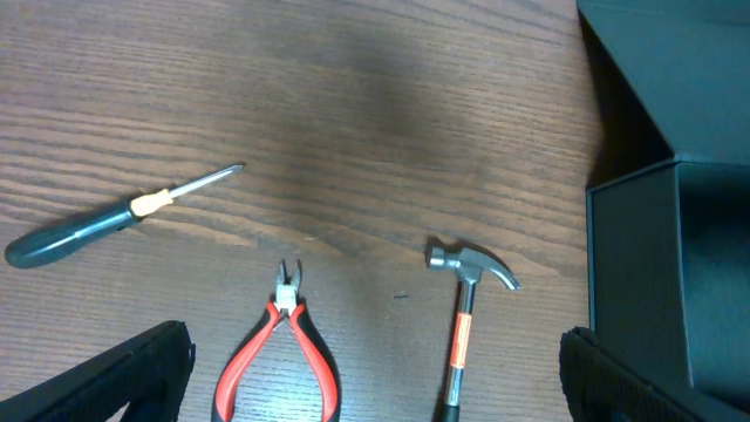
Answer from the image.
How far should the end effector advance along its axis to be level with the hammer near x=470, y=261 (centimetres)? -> 15.3 centimetres
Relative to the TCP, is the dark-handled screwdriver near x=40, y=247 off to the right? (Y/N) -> N
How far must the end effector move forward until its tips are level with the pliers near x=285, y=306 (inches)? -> 4.9 inches
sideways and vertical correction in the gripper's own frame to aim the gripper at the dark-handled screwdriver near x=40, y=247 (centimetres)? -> 20.6 centimetres left; 5.0 centimetres down
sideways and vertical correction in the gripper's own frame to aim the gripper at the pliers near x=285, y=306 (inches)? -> 2.4 inches left; 3.7 inches down
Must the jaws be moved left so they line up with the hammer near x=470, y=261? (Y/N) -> N
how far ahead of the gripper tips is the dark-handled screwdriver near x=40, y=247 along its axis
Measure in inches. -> 5.0 inches
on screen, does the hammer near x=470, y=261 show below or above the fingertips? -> above
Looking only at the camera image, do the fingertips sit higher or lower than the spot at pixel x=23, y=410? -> higher
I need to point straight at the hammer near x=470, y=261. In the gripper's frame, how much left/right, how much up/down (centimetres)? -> 6.5 centimetres right; 7.7 centimetres down
